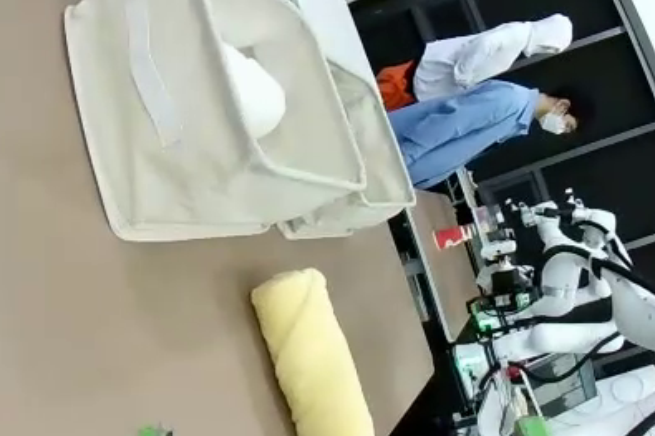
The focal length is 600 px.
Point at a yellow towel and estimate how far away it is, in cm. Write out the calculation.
Position in the image: (315, 397)
Edge pixels: (279, 385), (352, 361)
Size in pixels = sqrt((352 - 279)**2 + (385 - 361)**2) = 77 px
Actual size ~ 7.8 cm
Distance from the camera = focal length * actual size / size in pixels = 600 * 7.8 / 77 = 60.8 cm
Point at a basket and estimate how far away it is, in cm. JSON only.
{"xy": [196, 113], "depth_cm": 41.6}
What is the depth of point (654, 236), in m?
3.70
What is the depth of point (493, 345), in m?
2.11
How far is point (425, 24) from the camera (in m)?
4.12
